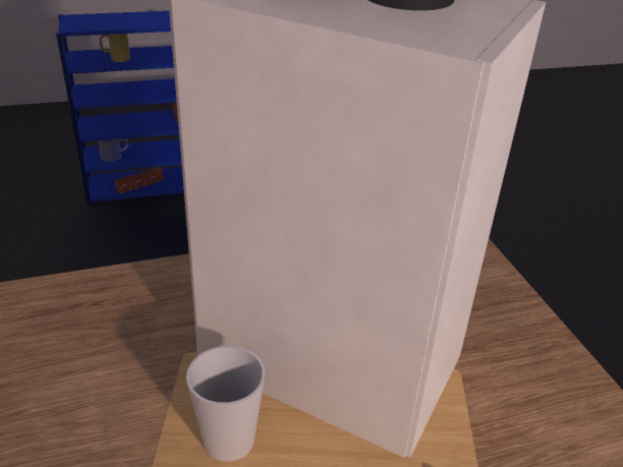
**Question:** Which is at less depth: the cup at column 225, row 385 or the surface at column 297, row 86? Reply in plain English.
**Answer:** The surface at column 297, row 86 is nearer the lens.

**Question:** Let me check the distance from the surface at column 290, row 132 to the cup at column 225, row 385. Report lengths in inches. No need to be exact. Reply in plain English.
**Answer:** Straight line: 13 in.

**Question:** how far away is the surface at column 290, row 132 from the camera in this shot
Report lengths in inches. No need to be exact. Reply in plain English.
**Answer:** That's 24 in.

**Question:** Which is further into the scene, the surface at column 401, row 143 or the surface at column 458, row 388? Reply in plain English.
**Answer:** The surface at column 458, row 388 is further away.

